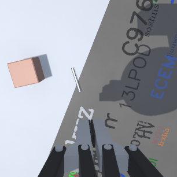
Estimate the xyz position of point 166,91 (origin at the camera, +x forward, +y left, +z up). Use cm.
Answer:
(19.9, -10.2, -0.3)

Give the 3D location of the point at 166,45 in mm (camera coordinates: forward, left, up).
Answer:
(186, -96, 53)

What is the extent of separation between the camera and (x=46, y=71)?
188 mm

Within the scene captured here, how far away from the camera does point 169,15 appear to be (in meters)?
0.18

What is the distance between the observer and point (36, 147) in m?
0.21

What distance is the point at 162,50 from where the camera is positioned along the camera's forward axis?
187 millimetres

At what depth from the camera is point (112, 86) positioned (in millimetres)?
196

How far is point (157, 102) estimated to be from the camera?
20.3 centimetres

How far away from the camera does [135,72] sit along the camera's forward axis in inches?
7.58

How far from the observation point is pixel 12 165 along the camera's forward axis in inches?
8.55

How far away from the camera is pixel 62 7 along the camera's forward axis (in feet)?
0.56

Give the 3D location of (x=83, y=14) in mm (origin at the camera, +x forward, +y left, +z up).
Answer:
(174, 7, 88)
